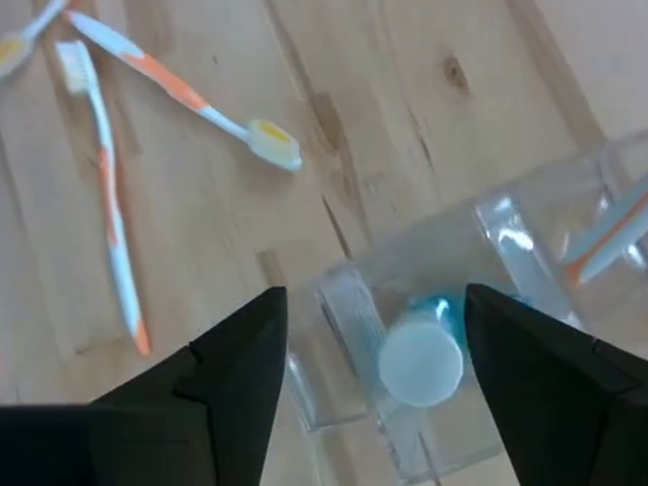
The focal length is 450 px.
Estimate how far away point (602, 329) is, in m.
0.196
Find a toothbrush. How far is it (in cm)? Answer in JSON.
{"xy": [81, 75], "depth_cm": 25.9}
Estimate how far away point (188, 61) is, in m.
0.256
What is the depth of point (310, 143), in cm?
23.5
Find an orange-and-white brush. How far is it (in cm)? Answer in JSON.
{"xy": [3, 60], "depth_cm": 28.5}
